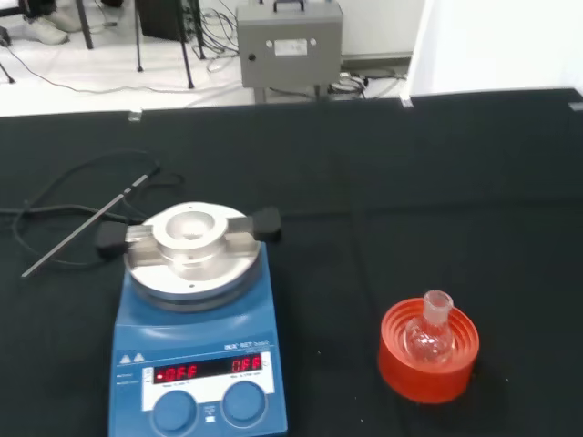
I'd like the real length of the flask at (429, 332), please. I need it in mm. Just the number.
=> 72
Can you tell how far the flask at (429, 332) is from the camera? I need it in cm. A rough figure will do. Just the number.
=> 54
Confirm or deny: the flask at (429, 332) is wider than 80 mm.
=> No
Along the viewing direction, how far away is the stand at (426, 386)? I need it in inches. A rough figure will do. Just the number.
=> 21
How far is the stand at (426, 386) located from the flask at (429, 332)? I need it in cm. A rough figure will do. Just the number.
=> 5
